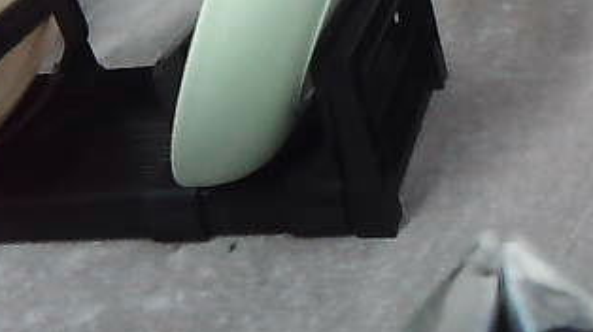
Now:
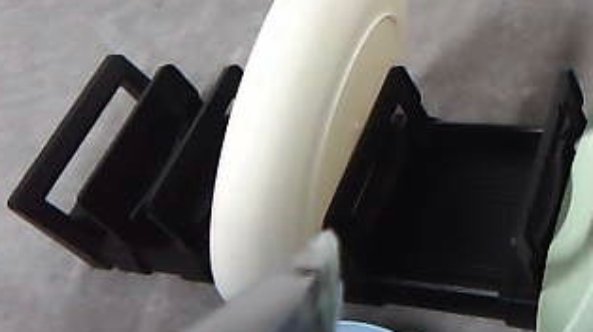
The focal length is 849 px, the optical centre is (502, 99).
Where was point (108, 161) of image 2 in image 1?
out of view
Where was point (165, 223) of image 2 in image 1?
out of view
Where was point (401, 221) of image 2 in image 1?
[38, 162]
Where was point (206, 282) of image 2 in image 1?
out of view
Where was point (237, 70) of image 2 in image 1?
out of view
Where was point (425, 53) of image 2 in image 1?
[114, 40]
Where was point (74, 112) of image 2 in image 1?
out of view
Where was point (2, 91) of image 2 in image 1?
out of view
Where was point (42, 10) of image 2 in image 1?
out of view
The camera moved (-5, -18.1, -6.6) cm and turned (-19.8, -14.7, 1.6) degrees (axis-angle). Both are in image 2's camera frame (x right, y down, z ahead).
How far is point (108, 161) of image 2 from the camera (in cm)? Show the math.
In image 1: out of view, so can't triangulate
Depth by eye ~ 51.6 cm
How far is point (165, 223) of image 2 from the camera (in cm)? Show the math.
In image 1: out of view, so can't triangulate
Depth by eye ~ 47.7 cm
